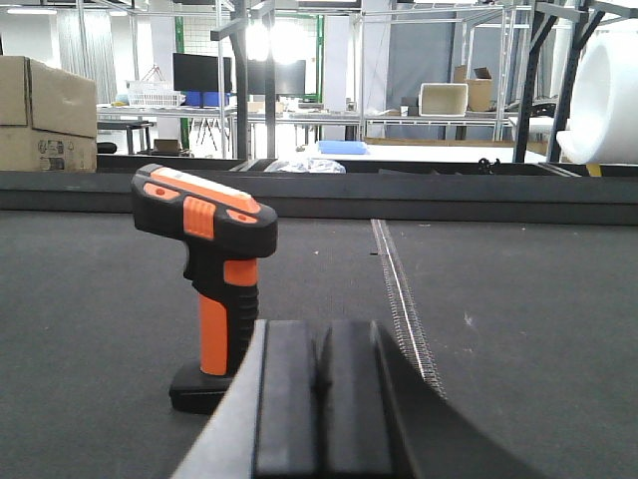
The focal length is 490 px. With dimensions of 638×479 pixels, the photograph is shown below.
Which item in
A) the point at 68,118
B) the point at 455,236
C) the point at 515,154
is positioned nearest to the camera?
the point at 455,236

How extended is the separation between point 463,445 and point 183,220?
0.929ft

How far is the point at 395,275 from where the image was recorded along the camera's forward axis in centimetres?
65.9

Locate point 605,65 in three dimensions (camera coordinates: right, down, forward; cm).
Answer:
(79.2, -43.6, 137.0)

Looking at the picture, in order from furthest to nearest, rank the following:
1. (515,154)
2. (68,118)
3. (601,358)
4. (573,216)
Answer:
(515,154)
(68,118)
(573,216)
(601,358)

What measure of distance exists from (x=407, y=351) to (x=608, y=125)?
110.0 cm

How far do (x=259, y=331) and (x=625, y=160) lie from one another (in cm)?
153.7

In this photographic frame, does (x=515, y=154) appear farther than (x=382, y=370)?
Yes

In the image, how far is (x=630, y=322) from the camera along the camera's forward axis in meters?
0.538

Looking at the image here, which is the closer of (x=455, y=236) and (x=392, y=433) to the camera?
(x=392, y=433)

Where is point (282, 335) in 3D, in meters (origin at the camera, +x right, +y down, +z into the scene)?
(-0.008, 0.024, 0.106)

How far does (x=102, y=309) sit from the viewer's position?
550mm

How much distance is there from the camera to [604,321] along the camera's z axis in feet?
1.770

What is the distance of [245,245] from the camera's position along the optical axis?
1.110 feet

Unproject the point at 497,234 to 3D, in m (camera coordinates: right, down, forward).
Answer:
(0.308, 0.018, 0.849)

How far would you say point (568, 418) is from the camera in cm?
37.9

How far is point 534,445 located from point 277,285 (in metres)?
0.348

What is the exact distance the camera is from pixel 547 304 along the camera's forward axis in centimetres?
57.9

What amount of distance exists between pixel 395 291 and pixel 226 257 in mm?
305

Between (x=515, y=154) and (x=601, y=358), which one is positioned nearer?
(x=601, y=358)

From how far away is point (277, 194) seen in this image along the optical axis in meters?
0.942

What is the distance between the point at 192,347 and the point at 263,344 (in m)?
0.393

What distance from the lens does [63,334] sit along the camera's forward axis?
493mm
